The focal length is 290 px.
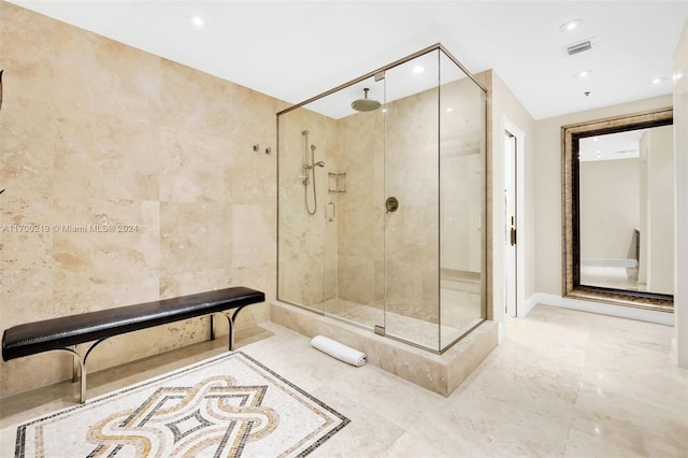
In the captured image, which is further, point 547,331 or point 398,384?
point 547,331

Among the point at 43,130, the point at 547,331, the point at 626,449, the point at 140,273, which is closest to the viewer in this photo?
the point at 626,449

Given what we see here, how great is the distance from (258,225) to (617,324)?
4192 millimetres

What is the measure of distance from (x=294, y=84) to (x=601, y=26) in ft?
8.54

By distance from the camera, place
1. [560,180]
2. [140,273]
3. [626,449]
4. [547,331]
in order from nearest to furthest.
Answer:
[626,449], [140,273], [547,331], [560,180]

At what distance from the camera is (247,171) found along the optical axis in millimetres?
3197

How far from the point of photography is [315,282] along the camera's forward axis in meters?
3.49

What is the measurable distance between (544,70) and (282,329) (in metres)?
3.62

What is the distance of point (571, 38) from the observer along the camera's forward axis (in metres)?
2.25

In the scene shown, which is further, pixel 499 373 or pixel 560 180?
pixel 560 180

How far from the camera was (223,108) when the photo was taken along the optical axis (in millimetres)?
2975

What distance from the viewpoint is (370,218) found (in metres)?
3.45

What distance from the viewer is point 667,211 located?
3.34 m

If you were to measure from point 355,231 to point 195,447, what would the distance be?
249 cm

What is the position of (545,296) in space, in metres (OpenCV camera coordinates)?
(2.78, 0.93, 4.04)

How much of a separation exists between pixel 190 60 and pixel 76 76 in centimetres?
86

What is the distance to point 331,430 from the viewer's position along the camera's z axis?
161 cm

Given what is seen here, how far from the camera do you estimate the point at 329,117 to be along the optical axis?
3410 millimetres

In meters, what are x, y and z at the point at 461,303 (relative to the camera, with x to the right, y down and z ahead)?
(1.04, 0.66, 2.59)

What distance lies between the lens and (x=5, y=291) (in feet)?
6.32

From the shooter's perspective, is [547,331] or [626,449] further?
[547,331]

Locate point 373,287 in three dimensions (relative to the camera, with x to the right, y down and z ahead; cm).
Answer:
(35, 69, 342)

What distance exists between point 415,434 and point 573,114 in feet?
14.2
